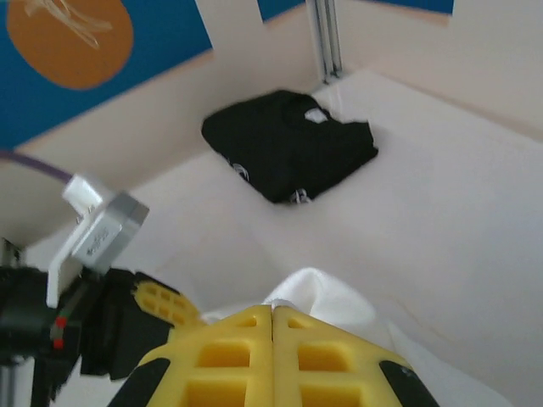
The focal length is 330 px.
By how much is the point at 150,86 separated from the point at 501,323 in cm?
58.7

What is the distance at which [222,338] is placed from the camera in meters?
0.072

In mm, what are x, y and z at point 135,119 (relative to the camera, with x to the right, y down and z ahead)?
(-238, -150, 588)

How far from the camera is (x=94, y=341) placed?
0.726ft

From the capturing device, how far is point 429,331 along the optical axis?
12.23 inches

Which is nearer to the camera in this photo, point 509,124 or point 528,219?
point 528,219

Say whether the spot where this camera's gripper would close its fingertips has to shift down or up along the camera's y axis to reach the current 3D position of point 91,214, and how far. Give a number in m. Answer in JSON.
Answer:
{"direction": "up", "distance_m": 0.027}

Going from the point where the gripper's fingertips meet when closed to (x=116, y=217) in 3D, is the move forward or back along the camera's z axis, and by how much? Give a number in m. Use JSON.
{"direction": "forward", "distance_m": 0.105}

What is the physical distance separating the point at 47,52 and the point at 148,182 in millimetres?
239

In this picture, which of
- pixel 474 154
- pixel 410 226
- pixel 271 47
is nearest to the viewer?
pixel 410 226

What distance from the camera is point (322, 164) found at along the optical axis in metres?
0.449

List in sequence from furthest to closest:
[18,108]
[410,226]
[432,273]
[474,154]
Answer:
[18,108], [474,154], [410,226], [432,273]

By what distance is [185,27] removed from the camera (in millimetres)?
552

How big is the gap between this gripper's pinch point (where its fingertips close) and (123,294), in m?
0.172

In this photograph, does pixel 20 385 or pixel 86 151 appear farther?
pixel 86 151

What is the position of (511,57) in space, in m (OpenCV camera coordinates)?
(0.301, -0.183, 0.412)

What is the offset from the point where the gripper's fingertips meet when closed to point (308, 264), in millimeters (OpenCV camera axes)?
(44, 39, 298)

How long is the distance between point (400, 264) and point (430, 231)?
0.186 ft

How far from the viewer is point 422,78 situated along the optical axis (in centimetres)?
55.0

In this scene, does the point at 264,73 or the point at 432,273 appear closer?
the point at 432,273

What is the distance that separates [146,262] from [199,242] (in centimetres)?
7.9

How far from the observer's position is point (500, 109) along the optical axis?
18.12 inches

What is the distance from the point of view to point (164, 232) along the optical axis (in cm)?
49.3

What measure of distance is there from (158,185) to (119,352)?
0.389 m

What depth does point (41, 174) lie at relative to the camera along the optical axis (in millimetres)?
560

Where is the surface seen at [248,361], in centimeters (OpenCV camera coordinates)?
(-0.5, 3.4, 7.1)

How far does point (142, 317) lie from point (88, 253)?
0.055m
